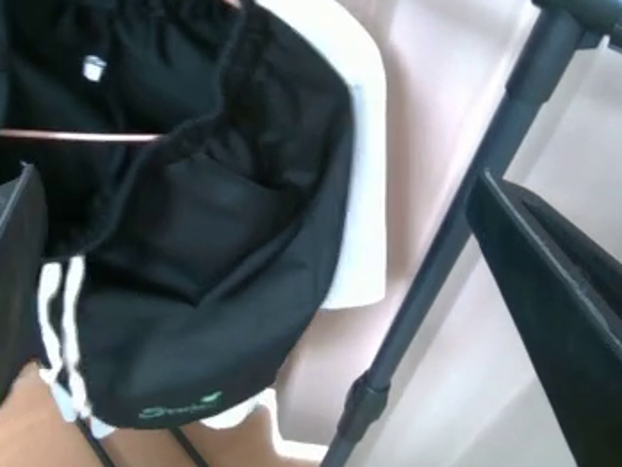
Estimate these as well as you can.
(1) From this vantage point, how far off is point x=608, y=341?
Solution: approximately 0.109 m
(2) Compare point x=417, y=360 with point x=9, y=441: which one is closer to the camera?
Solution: point x=417, y=360
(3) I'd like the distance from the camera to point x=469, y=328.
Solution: approximately 0.780 m
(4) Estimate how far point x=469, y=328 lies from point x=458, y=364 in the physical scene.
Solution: approximately 0.075 m
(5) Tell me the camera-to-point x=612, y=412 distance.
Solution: approximately 0.110 m
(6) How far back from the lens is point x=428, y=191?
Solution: approximately 0.780 m
